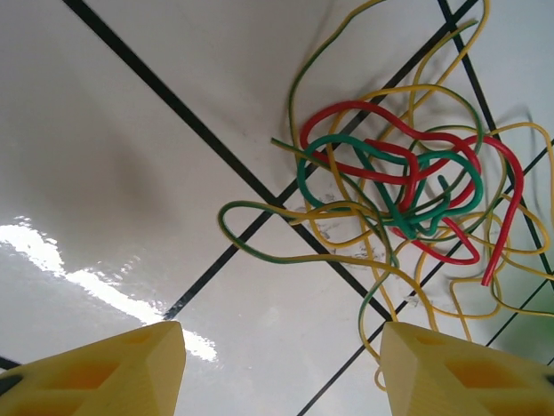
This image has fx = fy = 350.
Along the camera's viewing axis, the point at (346, 20) is 12.0 cm out.
Between the point at (186, 147) and the point at (98, 349), the one lying at greater depth is the point at (186, 147).
The estimated depth of the point at (71, 182) from the camera is 10.4 cm.
